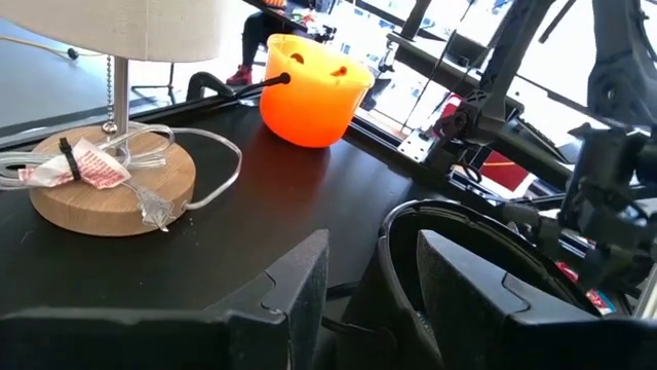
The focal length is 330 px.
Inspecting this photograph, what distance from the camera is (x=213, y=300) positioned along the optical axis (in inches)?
11.06

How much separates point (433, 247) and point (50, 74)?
2.573 m

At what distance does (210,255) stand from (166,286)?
0.162 ft

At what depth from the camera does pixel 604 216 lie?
0.362 metres

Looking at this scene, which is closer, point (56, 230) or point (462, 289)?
point (462, 289)

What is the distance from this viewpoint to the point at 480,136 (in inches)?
22.29

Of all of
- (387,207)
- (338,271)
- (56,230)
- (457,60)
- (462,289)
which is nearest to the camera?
(462,289)

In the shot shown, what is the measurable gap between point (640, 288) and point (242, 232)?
25.03 inches

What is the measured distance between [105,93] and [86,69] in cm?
30.4

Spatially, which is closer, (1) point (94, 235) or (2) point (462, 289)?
(2) point (462, 289)

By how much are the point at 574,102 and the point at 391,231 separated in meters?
3.219

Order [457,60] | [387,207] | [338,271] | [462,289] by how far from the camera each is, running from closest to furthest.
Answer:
[462,289] → [338,271] → [387,207] → [457,60]

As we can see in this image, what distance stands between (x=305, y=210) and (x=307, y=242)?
1.075 ft

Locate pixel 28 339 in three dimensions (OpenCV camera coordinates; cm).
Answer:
(-3.3, 1.7, 3.6)

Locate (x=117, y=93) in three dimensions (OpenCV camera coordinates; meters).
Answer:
(-0.180, -0.080, 0.277)

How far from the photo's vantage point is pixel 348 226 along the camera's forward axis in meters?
0.426

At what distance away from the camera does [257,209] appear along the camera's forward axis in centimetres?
39.0

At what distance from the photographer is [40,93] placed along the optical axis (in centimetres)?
175.8

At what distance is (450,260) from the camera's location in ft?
0.258

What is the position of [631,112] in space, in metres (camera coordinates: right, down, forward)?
(0.331, -0.083, 0.363)

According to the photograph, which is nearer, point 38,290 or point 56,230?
point 38,290

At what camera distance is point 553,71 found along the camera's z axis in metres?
2.720

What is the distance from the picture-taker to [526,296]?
0.062m
